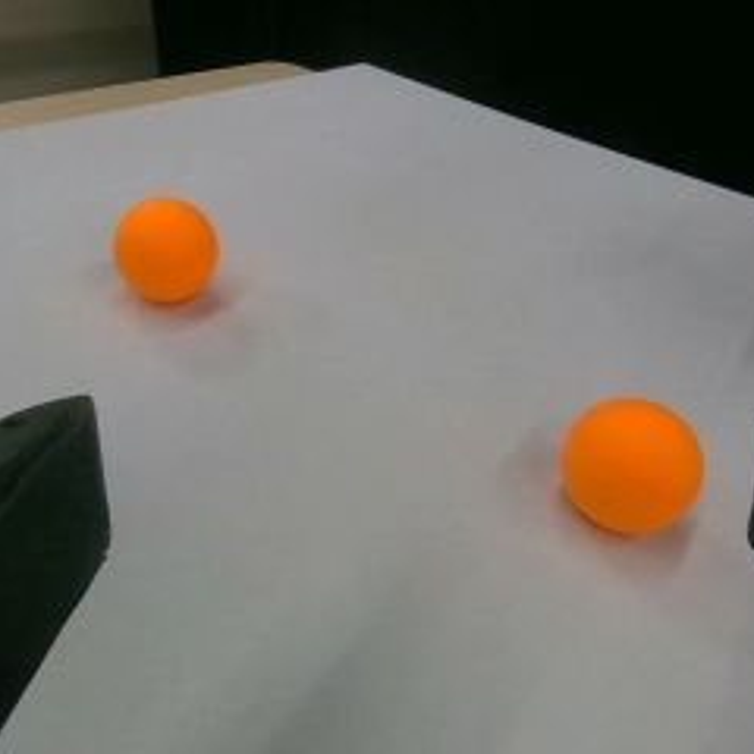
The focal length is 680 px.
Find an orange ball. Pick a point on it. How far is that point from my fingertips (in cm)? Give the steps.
Where the fingertips would meet: at (416, 422), depth ≈ 11.4 cm
Orange ball: at (633, 463), depth ≈ 18.8 cm
Forward = object depth - fingertip depth = 18.8 - 11.4 = 7.4 cm
Right of the fingertips ≈ 6.6 cm
Down from the fingertips ≈ 1.6 cm
Distance = √(forward² + right² + down²) = √(7.4² + 6.6² + 1.6²) = 10.0 cm
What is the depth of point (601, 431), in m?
0.19
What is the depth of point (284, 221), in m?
0.34
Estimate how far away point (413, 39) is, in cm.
103.5
